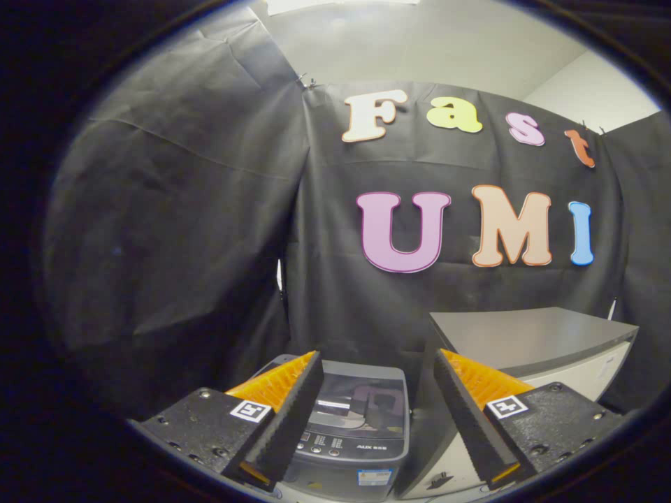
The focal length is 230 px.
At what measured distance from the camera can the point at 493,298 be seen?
604mm

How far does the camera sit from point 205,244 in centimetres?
43.9

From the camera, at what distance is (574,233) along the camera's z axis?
485 mm

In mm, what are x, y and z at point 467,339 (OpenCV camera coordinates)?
(193, 154, 279)

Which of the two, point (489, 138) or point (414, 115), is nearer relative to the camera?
point (489, 138)

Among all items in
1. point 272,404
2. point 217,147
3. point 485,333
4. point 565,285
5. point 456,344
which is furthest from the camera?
point 565,285

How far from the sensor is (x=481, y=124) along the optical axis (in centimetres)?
62.0

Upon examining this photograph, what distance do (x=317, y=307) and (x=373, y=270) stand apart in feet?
0.806

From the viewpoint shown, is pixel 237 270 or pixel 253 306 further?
pixel 253 306

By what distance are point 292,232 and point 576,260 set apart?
3.405 feet

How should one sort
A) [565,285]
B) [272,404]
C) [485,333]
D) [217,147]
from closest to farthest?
[272,404] → [485,333] → [217,147] → [565,285]

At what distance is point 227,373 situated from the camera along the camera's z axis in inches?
19.59

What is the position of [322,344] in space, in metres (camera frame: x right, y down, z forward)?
(-0.062, 0.389, 0.787)

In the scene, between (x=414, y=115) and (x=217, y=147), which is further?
(x=414, y=115)

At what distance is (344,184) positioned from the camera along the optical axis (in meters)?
0.784

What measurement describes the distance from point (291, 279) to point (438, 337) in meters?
0.503

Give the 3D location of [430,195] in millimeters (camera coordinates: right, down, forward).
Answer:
(291, -204, 653)

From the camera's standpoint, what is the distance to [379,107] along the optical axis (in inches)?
28.82

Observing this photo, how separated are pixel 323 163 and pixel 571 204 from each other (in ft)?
3.213

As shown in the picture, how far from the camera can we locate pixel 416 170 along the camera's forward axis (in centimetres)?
68.2

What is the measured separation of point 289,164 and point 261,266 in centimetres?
38.1

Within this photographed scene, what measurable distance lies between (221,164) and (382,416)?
0.724 metres

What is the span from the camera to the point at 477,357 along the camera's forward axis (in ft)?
0.693
